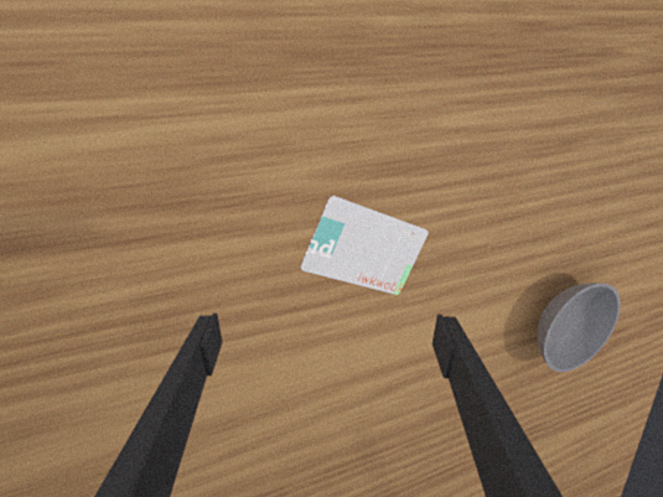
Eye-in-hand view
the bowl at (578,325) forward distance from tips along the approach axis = 17.6 centimeters
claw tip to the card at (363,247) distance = 12.1 centimeters
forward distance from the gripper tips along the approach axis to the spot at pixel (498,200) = 15.9 centimeters
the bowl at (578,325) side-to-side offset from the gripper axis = 25.3 centimeters to the right
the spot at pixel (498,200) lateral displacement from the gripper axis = 13.5 centimeters to the right
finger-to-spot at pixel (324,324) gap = 12.9 centimeters
